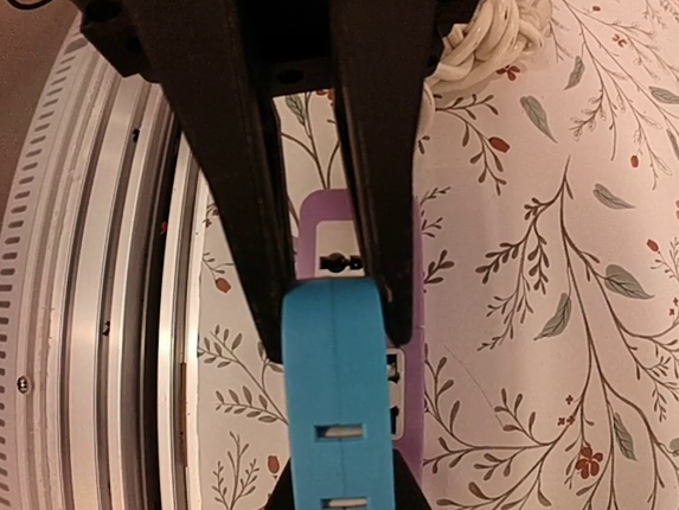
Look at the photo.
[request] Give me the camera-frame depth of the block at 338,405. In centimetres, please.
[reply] 5.9cm
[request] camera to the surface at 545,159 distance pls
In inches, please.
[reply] 7.4in
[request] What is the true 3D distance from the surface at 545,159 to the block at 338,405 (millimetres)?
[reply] 183mm
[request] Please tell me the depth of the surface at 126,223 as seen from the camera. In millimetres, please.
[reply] 206mm
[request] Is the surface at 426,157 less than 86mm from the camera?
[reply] No
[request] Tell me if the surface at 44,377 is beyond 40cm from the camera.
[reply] No
